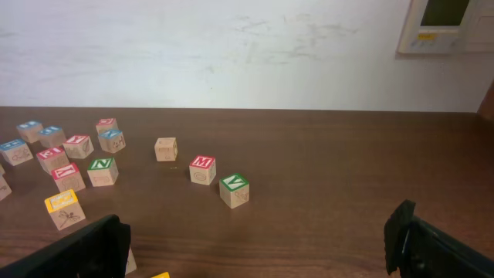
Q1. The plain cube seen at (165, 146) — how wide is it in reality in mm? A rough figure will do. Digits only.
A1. 35

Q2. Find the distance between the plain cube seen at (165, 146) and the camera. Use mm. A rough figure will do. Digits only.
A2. 413

